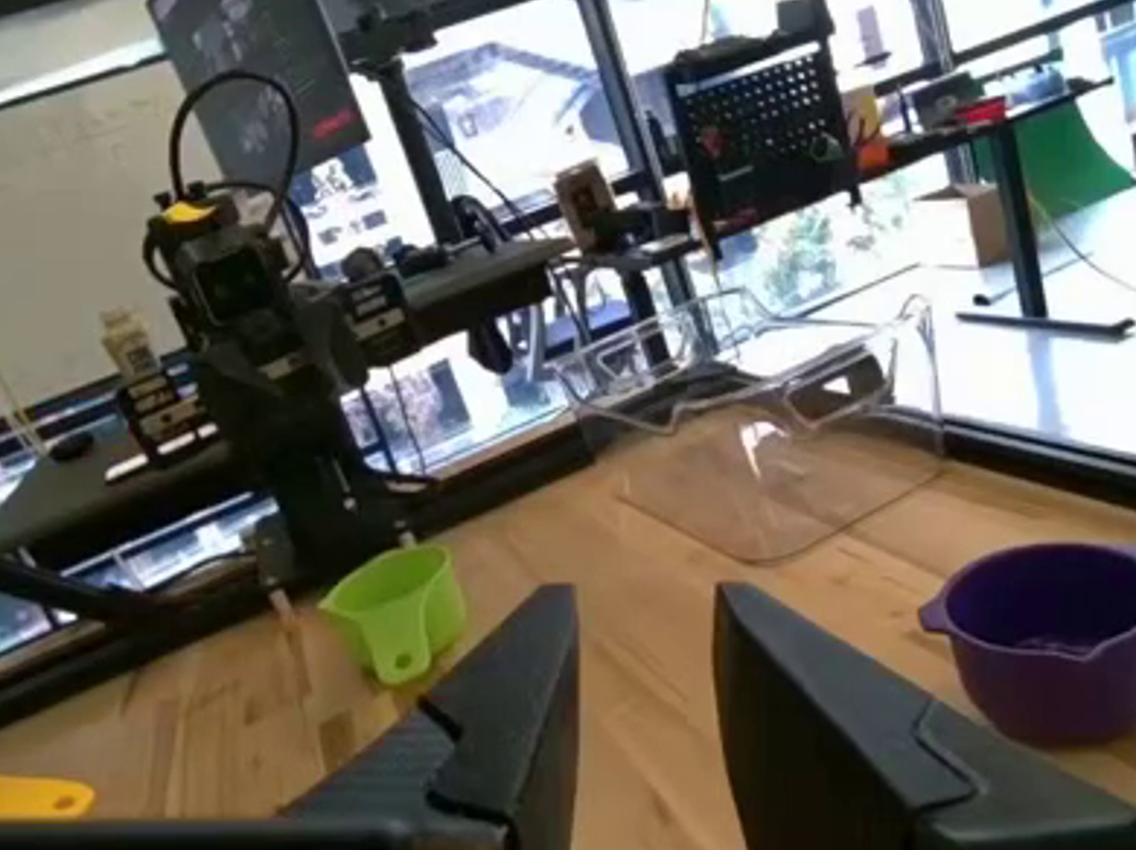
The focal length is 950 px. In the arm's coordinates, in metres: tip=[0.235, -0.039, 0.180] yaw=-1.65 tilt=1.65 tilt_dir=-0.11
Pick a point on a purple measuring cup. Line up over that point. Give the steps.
Purple measuring cup: pixel (1055, 612)
Where the gripper would land: below the image
Offset right in the image ≈ 0.135 m
Offset up in the image ≈ 0.235 m
Image right, in the arm's axes = (cos(yaw), sin(yaw)) = (cos(-1.65), sin(-1.65)) = (-0.079, -0.997)
Image up, in the arm's axes = (-sin(yaw), cos(yaw)) = (0.997, -0.079)
Move = offset right * image right + offset up * image up = 0.135 * (-0.079, -0.997) + 0.235 * (0.997, -0.079) = (0.224, -0.153) m
New position = tip + move = (0.235, -0.039) + (0.224, -0.153) = (0.459, -0.192) m
Distance to move = sqrt(0.224^2 + (-0.153)^2) = 0.271 m
Lined up to begin with (within 0.02 m)? 0.271 >= 0.02, so no
